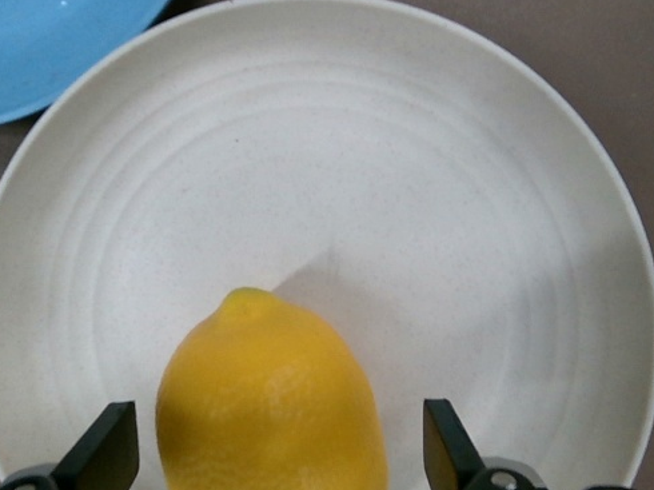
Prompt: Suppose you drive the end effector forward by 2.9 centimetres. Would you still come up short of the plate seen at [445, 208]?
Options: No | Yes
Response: No

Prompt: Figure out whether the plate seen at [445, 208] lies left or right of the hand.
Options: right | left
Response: right

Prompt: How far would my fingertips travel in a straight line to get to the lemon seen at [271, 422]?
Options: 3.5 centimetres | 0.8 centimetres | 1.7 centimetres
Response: 3.5 centimetres

